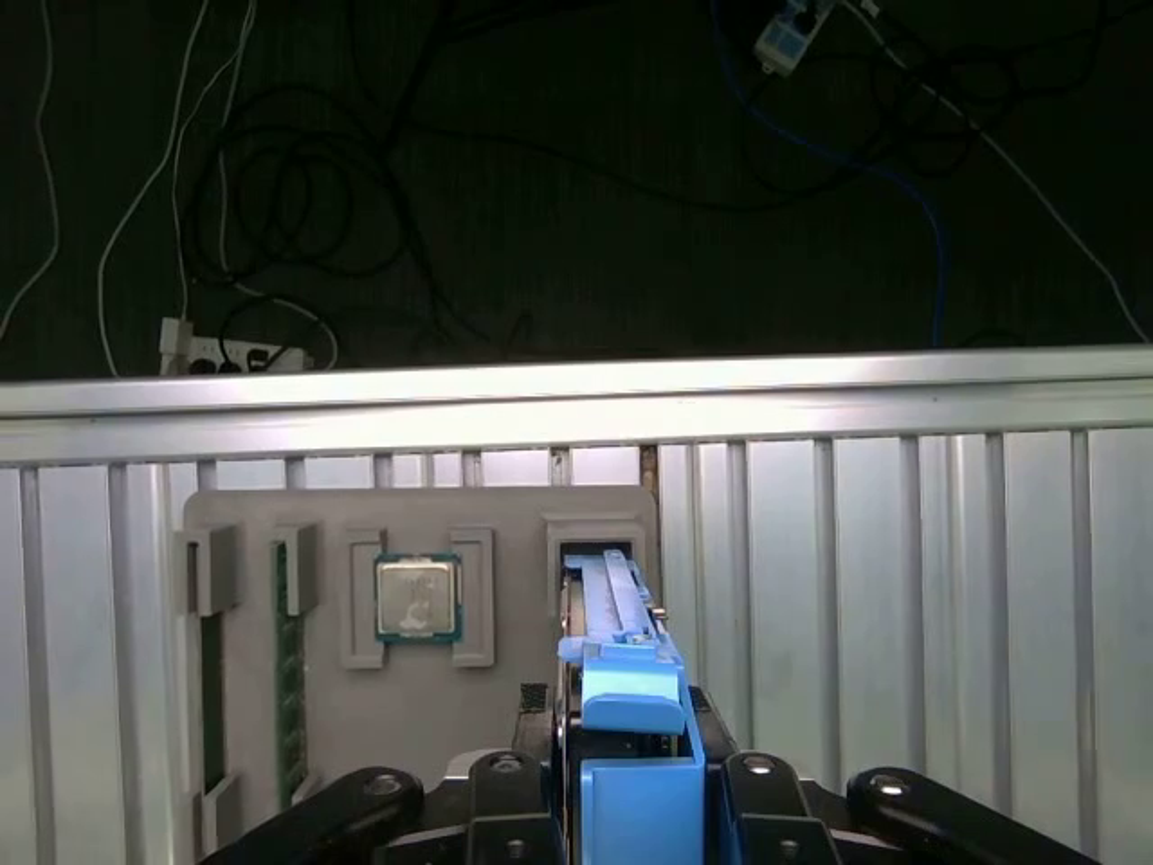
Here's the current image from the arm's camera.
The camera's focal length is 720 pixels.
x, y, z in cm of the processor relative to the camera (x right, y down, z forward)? -6.7, 6.5, 30.0
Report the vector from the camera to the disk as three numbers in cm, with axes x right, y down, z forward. 0.8, 4.4, 19.2
